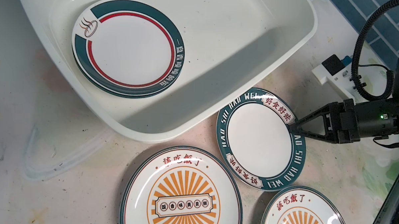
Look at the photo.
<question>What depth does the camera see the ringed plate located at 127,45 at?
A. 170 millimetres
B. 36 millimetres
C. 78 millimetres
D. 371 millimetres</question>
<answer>D</answer>
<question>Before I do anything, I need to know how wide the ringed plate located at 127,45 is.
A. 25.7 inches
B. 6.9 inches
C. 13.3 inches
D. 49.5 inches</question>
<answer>B</answer>
